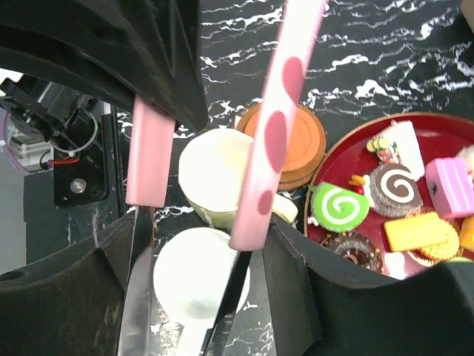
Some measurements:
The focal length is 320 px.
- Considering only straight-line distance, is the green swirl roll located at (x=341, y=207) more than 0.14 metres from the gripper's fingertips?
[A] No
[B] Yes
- [B] Yes
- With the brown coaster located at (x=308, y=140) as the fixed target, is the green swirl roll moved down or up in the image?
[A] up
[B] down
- [A] up
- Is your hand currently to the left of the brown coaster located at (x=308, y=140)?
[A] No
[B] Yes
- [B] Yes
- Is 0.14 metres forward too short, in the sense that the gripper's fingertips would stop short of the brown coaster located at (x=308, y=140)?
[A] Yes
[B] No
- [A] Yes
